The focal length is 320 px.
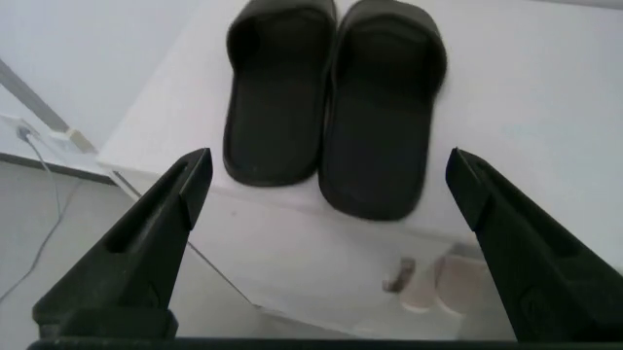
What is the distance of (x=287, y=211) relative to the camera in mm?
248

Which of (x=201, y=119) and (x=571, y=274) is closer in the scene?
(x=571, y=274)

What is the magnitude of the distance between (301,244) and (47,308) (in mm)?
253

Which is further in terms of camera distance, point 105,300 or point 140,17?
point 140,17

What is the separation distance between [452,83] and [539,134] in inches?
3.42

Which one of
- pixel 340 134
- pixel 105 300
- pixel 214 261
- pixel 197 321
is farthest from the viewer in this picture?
pixel 197 321

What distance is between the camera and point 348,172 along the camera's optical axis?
0.757ft

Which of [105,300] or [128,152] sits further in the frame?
[128,152]

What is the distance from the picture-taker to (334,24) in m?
0.26

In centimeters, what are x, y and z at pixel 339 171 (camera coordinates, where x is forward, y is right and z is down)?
(23.1, 2.2, -0.1)

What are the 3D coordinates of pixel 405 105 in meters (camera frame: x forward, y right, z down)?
(0.259, 0.079, -0.056)

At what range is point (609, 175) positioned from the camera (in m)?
0.25

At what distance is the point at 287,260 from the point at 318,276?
6.2cm

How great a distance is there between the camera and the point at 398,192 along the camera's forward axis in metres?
0.22

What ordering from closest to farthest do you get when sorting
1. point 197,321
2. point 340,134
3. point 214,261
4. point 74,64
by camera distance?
1. point 340,134
2. point 214,261
3. point 74,64
4. point 197,321

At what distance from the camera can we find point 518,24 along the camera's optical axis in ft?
1.17

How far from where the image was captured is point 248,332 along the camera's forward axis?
3.026 ft

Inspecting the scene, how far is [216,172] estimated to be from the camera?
0.799 ft

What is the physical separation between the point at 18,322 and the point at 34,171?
0.52 m

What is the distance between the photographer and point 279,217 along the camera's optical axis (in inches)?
10.30

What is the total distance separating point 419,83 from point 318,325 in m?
0.83

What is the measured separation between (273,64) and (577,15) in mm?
368

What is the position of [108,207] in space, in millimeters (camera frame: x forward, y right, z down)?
(1097, -699, 120)
